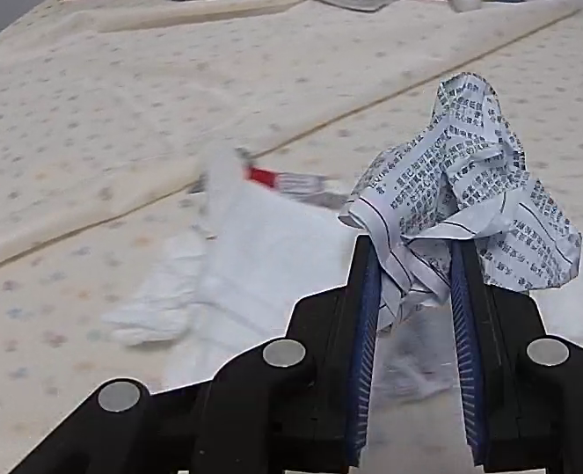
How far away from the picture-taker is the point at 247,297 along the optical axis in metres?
0.224

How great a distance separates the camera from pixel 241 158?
27.1 centimetres

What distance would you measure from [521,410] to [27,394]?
9.73 inches

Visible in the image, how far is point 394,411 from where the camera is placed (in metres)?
0.231

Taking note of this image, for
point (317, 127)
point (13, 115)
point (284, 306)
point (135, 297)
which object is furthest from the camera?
point (13, 115)

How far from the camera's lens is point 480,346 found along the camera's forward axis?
8.1 centimetres

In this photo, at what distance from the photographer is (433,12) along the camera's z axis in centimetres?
53.2

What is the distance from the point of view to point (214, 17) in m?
0.542

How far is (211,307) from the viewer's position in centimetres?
23.3

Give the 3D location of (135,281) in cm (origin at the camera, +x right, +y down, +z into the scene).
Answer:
(-8.7, 2.8, 29.5)

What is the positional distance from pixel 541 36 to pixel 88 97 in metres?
0.454

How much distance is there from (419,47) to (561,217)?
0.347 meters

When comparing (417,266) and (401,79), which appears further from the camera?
(401,79)

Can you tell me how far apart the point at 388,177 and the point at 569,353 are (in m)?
0.063

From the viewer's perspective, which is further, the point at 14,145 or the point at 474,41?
the point at 474,41

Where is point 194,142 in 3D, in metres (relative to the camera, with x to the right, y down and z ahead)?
(-0.069, -0.064, 0.373)

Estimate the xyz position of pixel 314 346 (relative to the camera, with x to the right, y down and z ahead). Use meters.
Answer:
(0.003, 0.018, 0.087)

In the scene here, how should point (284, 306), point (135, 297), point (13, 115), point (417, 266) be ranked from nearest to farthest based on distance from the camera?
point (417, 266), point (284, 306), point (135, 297), point (13, 115)

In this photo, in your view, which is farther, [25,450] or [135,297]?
[135,297]

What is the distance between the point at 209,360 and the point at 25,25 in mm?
546

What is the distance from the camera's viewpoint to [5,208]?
0.340 meters

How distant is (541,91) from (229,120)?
26.2 cm

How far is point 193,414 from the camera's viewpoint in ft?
0.262
